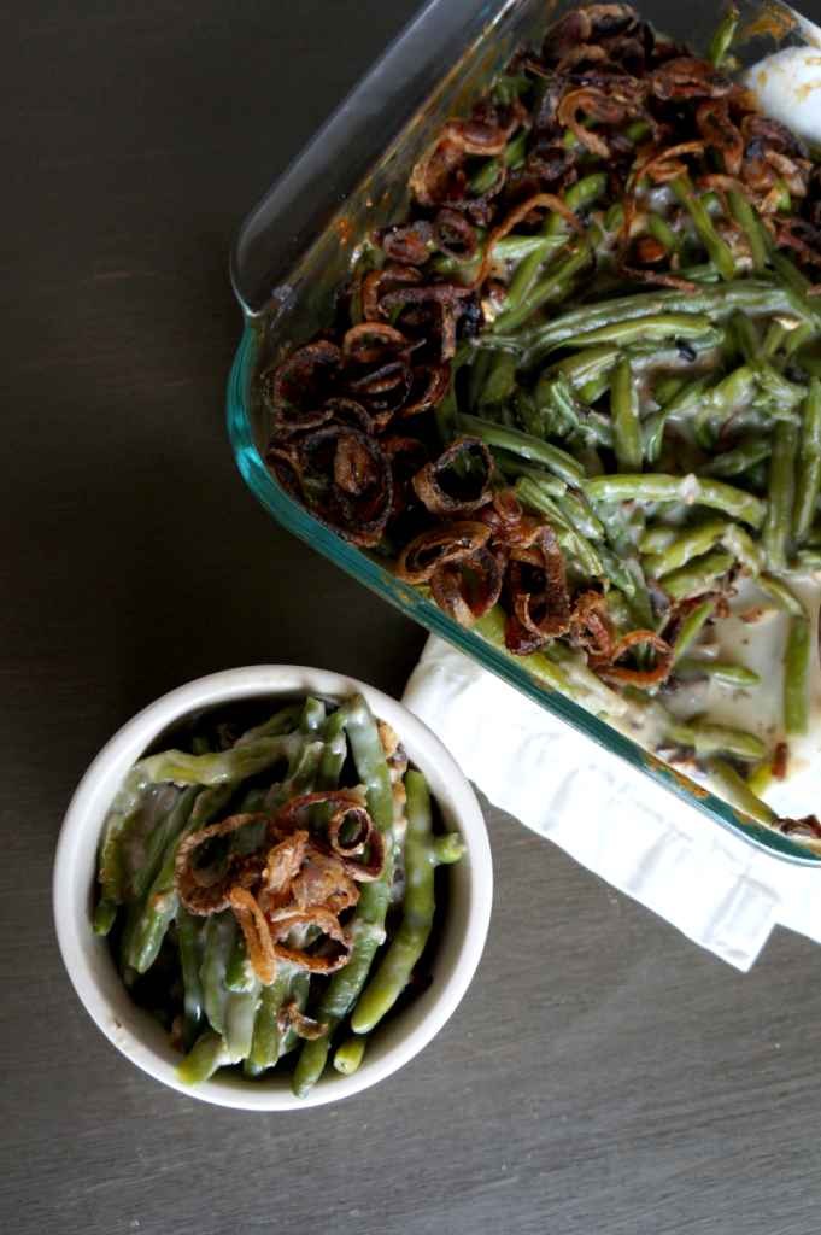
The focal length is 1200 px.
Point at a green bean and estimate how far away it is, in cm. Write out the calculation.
Position in the image: (368, 895)
Edge pixels: (301, 1095), (361, 696)
Size in pixels = sqrt((361 - 301)**2 + (1095 - 696)**2) = 403 px
Real size ~ 9.4 cm
Depth = focal length * real size / size in pixels = 1200 * 9.4 / 403 = 28.0 cm
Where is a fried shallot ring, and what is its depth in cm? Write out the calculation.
Position in the image: (232, 876)
Edge pixels: (186, 907), (262, 814)
Size in pixels = sqrt((262 - 186)**2 + (907 - 814)**2) = 120 px
Real size ~ 2.7 cm
Depth = focal length * real size / size in pixels = 1200 * 2.7 / 120 = 27.0 cm
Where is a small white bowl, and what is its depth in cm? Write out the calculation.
Position in the image: (99, 958)
Edge pixels: (54, 883), (488, 902)
Size in pixels = sqrt((488 - 54)**2 + (902 - 883)**2) = 434 px
Real size ~ 10.1 cm
Depth = focal length * real size / size in pixels = 1200 * 10.1 / 434 = 27.9 cm
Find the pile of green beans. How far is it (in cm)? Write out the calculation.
Position in the image: (216, 943)
Edge pixels: (201, 1081), (312, 700)
Size in pixels = sqrt((312 - 201)**2 + (1081 - 700)**2) = 397 px
Real size ~ 9.3 cm
Depth = focal length * real size / size in pixels = 1200 * 9.3 / 397 = 28.1 cm
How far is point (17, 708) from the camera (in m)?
0.33
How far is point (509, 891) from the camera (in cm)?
34.9
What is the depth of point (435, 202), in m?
0.31
